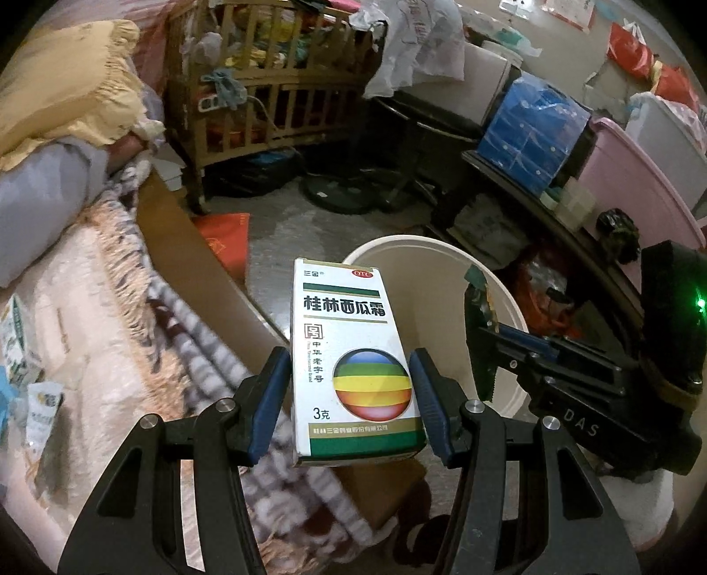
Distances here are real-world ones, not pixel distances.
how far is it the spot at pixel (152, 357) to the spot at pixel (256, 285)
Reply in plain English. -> It comes to 650 mm.
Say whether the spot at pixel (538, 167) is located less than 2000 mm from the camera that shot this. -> yes
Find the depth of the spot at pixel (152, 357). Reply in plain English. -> Close to 178 mm.
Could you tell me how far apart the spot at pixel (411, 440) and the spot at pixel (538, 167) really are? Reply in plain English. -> About 898 mm.
